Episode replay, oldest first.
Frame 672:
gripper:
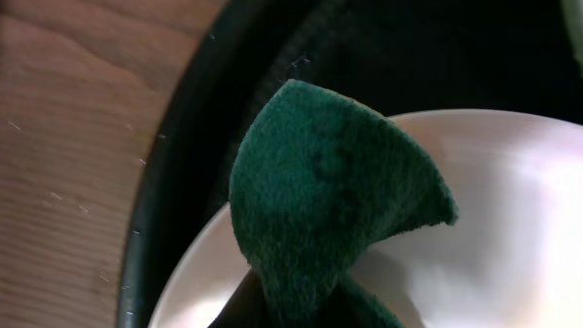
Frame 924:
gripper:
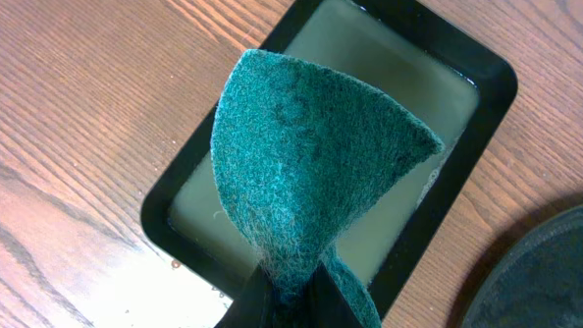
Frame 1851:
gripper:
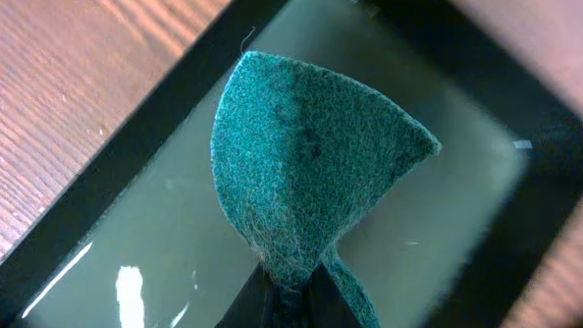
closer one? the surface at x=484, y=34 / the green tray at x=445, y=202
surface at x=484, y=34
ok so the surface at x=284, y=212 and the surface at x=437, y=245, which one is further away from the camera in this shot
surface at x=437, y=245
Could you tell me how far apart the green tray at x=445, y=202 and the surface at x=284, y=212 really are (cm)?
14.0
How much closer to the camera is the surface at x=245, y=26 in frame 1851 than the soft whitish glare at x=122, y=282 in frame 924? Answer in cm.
9.3
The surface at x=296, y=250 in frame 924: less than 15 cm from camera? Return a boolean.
True
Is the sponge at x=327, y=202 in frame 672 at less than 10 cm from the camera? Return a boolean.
True
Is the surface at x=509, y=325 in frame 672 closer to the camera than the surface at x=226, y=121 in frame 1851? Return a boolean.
False
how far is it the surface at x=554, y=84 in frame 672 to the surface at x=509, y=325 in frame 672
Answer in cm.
8.6
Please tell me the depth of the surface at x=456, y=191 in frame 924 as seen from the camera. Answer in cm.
25.0
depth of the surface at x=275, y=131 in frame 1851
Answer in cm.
8.3
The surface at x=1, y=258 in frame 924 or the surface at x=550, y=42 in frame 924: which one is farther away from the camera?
surface at x=550, y=42 in frame 924
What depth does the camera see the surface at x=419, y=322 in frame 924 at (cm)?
26.2
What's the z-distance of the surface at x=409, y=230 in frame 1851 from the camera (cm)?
18.1
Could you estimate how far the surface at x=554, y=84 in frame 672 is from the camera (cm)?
10.9
